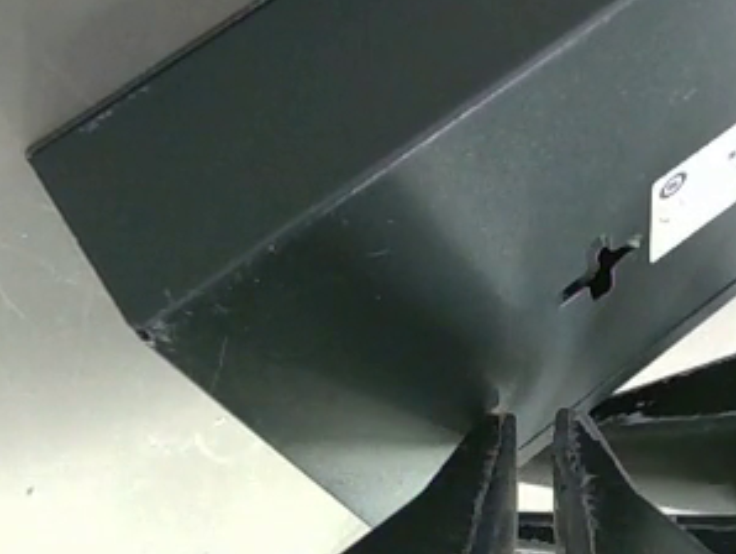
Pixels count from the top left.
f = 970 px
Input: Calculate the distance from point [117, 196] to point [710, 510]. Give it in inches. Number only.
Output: 6.1
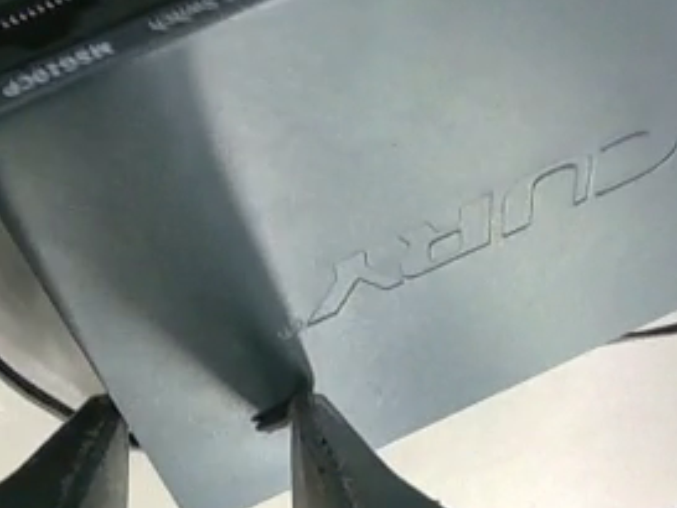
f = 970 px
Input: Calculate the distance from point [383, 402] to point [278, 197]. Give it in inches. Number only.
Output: 2.2
